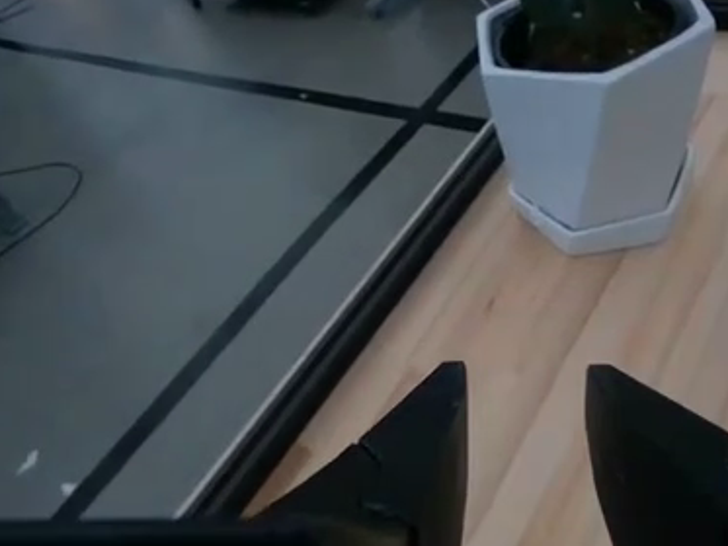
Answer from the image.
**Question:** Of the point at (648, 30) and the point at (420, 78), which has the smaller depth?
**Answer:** point at (648, 30)

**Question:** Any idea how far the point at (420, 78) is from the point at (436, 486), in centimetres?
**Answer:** 243.8

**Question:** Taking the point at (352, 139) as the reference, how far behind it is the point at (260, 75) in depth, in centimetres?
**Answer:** 56.6

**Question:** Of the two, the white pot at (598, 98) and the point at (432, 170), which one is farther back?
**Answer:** point at (432, 170)

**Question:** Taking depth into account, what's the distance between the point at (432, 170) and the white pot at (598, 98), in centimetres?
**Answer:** 169.4

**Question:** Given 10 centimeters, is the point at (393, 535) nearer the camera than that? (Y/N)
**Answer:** Y.

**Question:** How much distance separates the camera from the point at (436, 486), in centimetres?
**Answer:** 6.9

